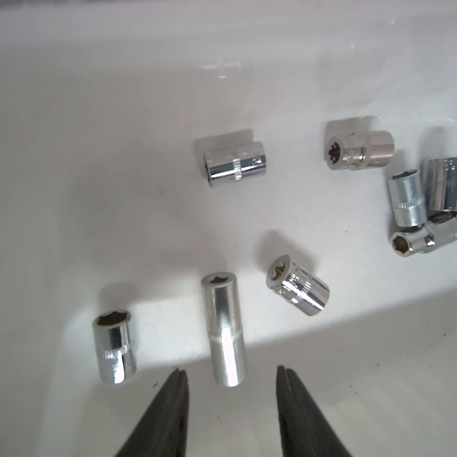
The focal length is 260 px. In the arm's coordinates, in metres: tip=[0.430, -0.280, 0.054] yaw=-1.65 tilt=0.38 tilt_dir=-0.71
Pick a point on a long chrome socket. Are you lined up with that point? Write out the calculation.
Long chrome socket: pixel (219, 283)
Going straight down, the gripper lands at: (222, 345)
Error right in the picture: about -0.001 m
Error up in the picture: about 0.029 m
Picture right, in the arm's axes = (cos(yaw), sin(yaw)) = (cos(-1.65), sin(-1.65)) = (-0.079, -0.997)
Picture up, in the arm's axes = (-sin(yaw), cos(yaw)) = (0.997, -0.079)
Move = error right * picture right + error up * picture up = -0.001 * (-0.079, -0.997) + 0.029 * (0.997, -0.079) = (0.029, -0.001) m
Target = tip + move = (0.430, -0.280) + (0.029, -0.001) = (0.459, -0.281) m
Length of the move = sqrt(0.029^2 + (-0.001)^2) = 0.029 m
Lined up (within 0.02 m)? 0.029 >= 0.02, so no
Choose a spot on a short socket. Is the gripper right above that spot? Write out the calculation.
Short socket: pixel (290, 280)
Going straight down, the gripper lands at: (222, 345)
Error right in the picture: about 0.030 m
Error up in the picture: about 0.029 m
Picture right, in the arm's axes = (cos(yaw), sin(yaw)) = (cos(-1.65), sin(-1.65)) = (-0.079, -0.997)
Picture up, in the arm's axes = (-sin(yaw), cos(yaw)) = (0.997, -0.079)
Move = error right * picture right + error up * picture up = 0.030 * (-0.079, -0.997) + 0.029 * (0.997, -0.079) = (0.027, -0.032) m
Target = tip + move = (0.430, -0.280) + (0.027, -0.032) = (0.457, -0.312) m
Length of the move = sqrt(0.027^2 + (-0.032)^2) = 0.042 m
Lined up (within 0.02 m)? 0.042 >= 0.02, so no
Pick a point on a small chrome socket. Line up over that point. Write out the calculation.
Small chrome socket: pixel (232, 164)
Going straight down, the gripper lands at: (222, 345)
Error right in the picture: about 0.004 m
Error up in the picture: about 0.076 m
Picture right, in the arm's axes = (cos(yaw), sin(yaw)) = (cos(-1.65), sin(-1.65)) = (-0.079, -0.997)
Picture up, in the arm's axes = (-sin(yaw), cos(yaw)) = (0.997, -0.079)
Move = error right * picture right + error up * picture up = 0.004 * (-0.079, -0.997) + 0.076 * (0.997, -0.079) = (0.075, -0.010) m
Target = tip + move = (0.430, -0.280) + (0.075, -0.010) = (0.505, -0.290) m
Length of the move = sqrt(0.075^2 + (-0.010)^2) = 0.076 m
Already lined up (within 0.02 m)? 0.076 >= 0.02, so no
